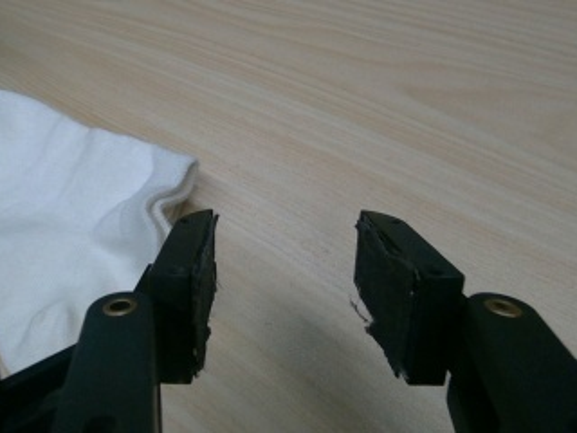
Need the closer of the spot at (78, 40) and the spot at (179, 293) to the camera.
That's the spot at (179, 293).
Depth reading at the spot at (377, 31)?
217 mm or so.
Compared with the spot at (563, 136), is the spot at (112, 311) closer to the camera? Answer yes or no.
yes
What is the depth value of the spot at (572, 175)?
I'd estimate 159 mm.
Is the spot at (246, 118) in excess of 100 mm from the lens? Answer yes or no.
yes
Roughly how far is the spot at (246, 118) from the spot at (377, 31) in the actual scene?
It's about 93 mm.
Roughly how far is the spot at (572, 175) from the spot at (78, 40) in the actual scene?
Straight line: 266 mm.
